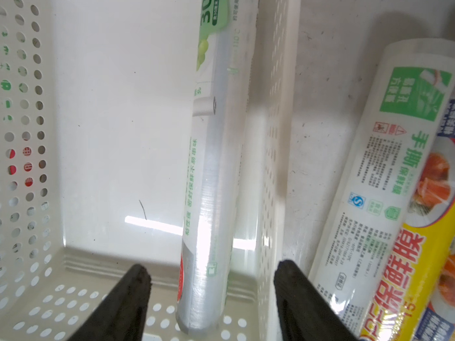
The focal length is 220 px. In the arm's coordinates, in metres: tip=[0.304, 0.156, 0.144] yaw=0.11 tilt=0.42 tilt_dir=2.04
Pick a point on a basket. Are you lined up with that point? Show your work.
Basket: pixel (2, 130)
Where the gripper would land: (227, 212)
Error right in the image ≈ -0.210 m
Error up in the image ≈ 0.061 m
Image right, in the arm's axes = (cos(yaw), sin(yaw)) = (cos(0.11), sin(0.11)) = (0.994, 0.110)
Image up, in the arm's axes = (-sin(yaw), cos(yaw)) = (-0.110, 0.994)
Move = error right × image right + error up × image up = -0.210 × (0.994, 0.110) + 0.061 × (-0.110, 0.994) = (-0.215, 0.038) m
New position = tip + move = (0.304, 0.156) + (-0.215, 0.038) = (0.089, 0.194) m
Length of the move = √((-0.215)² + 0.038²) = 0.218 m
Lined up (within 0.02 m)? 0.218 ≥ 0.02, so no
